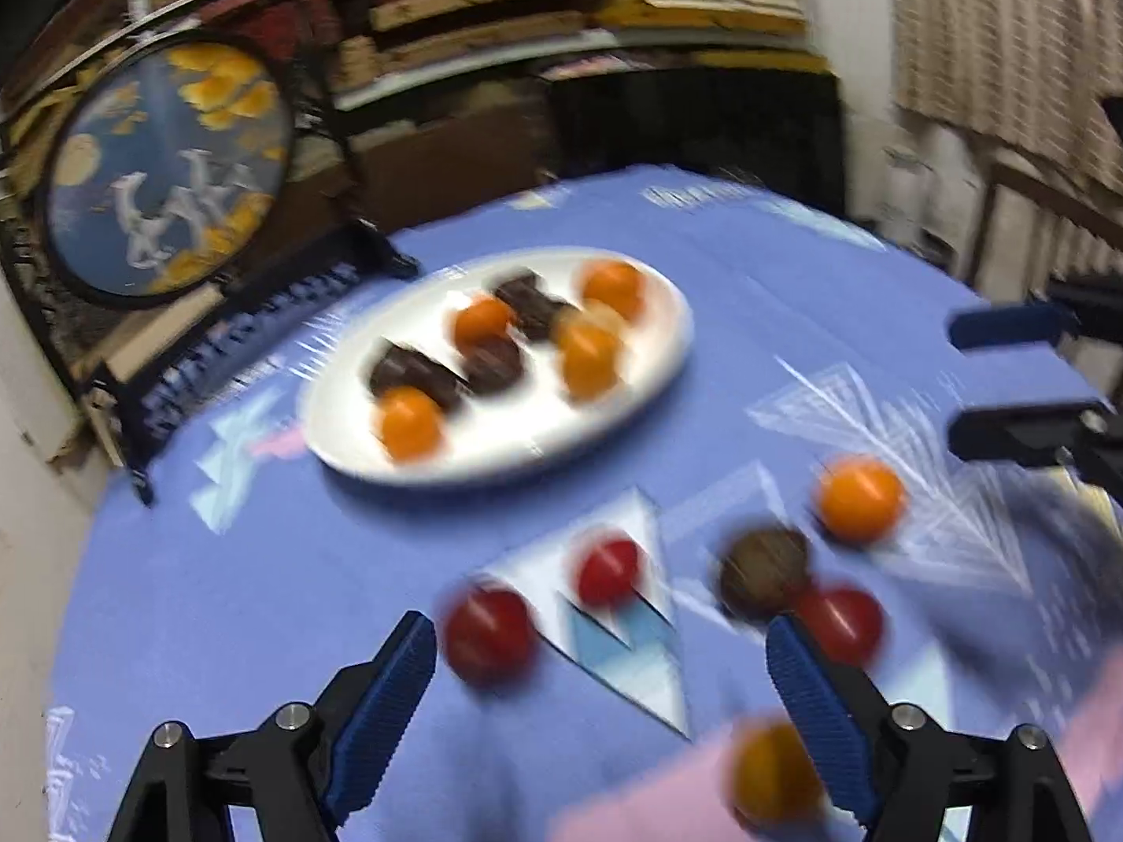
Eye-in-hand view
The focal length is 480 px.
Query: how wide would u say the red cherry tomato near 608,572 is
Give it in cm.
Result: roughly 2cm
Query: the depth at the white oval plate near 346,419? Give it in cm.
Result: roughly 28cm
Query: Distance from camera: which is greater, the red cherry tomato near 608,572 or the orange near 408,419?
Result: the orange
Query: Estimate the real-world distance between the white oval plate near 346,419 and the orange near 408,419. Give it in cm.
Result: roughly 8cm
